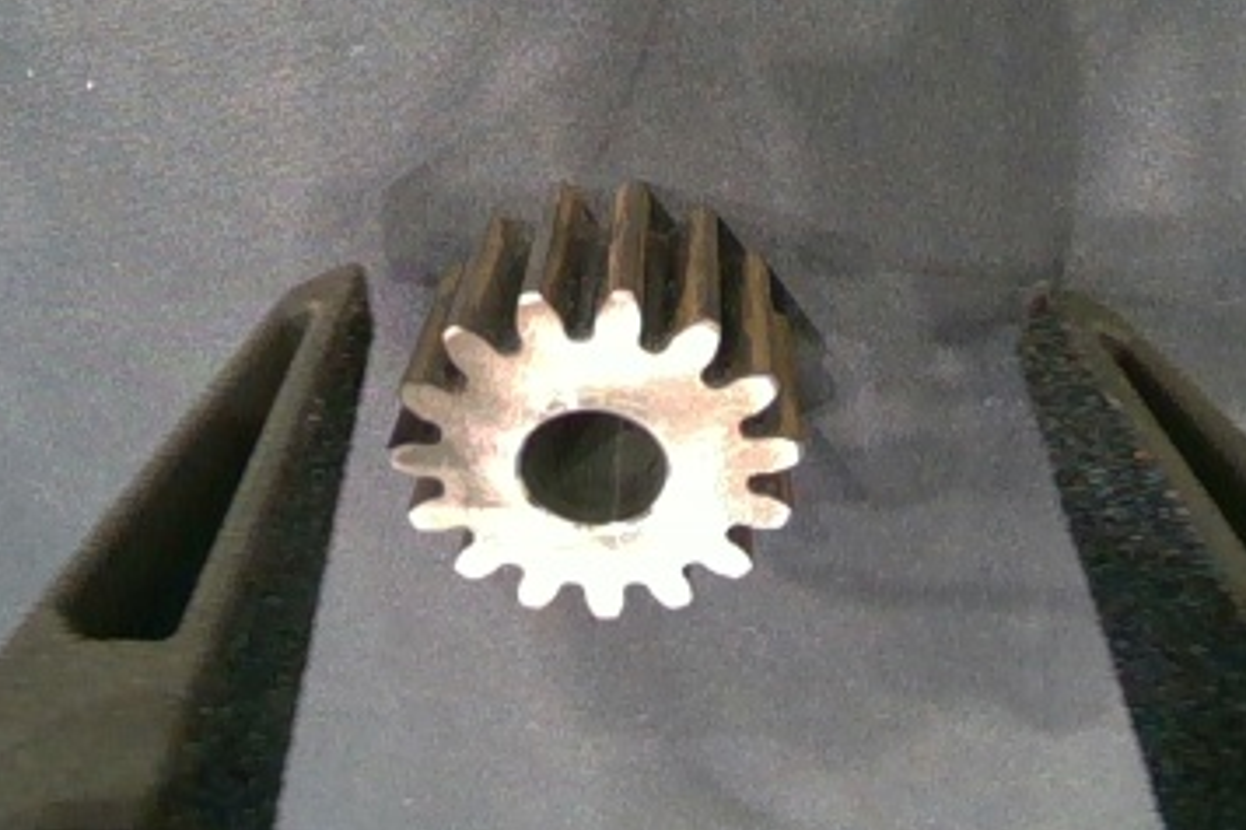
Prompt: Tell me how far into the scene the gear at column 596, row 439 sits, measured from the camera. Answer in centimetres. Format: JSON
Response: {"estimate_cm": 12.1}

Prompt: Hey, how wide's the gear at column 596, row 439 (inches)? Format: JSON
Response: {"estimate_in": 1.5}

